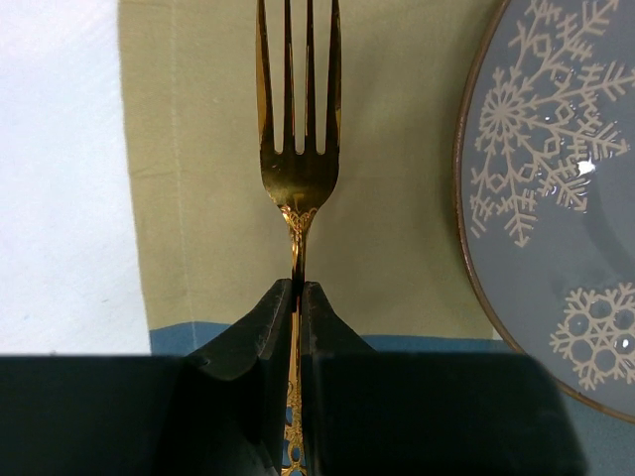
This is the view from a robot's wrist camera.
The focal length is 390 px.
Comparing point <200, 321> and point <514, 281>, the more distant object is point <200, 321>.
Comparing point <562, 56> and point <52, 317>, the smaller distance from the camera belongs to point <562, 56>.
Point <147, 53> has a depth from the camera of 5.9 inches.
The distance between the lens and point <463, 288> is 6.3 inches.
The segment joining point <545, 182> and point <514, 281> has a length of 1.5 inches.
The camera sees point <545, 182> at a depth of 5.6 inches.
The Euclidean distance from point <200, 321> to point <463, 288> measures 4.6 inches.
